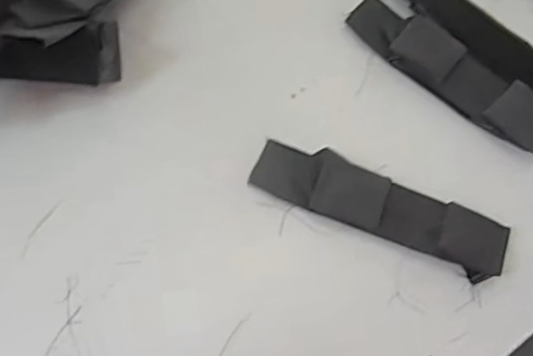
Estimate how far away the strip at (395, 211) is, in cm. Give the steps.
Edge pixels: (261, 154), (503, 260)
Physical size ≈ 19.9 cm
Size in pixels = √((503 - 261)² + (260 - 154)²) = 264 px
Focal length ≈ 610 px
Depth = focal length · physical size / size in pixels = 610 · 19.9 / 264 = 46.0 cm
